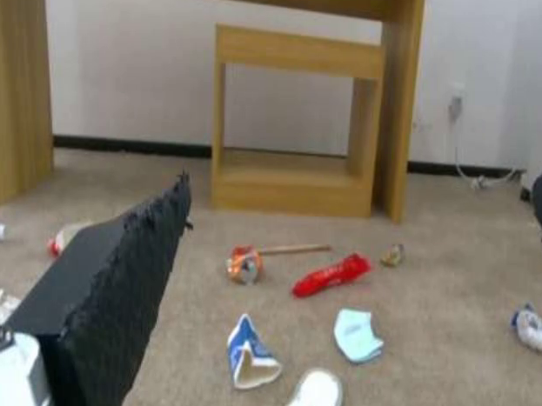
What distance separates pixel <465, 262> from the camera? Measure in m. Reply in plain English.

Pixel <465, 262> has a depth from the camera of 1.26 meters.

What distance separates pixel <424, 398> from the camera? Measure in m. Reply in plain English.

Pixel <424, 398> has a depth from the camera of 0.77 meters.

What distance separates pixel <61, 167> from the camera? Measure in m. Reply in plain English.

Pixel <61, 167> has a depth from the camera of 1.81 meters.

What distance separates pixel <312, 375> from the camera? Measure in m. Reply in plain English.

Pixel <312, 375> has a depth from the camera of 0.78 meters.

What distance separates pixel <96, 124> from the camera? Measure in m. Reply in plain English.

Pixel <96, 124> has a depth from the camera of 2.02 meters.

What distance separates pixel <419, 117> from the camera? Measure in m. Reply in plain English.

Pixel <419, 117> has a depth from the camera of 2.08 meters.

Could you estimate how far pixel <29, 158> is from the camera? Measure in m. Reply in plain English.

The z-distance from the camera to pixel <29, 158> is 1.59 meters.

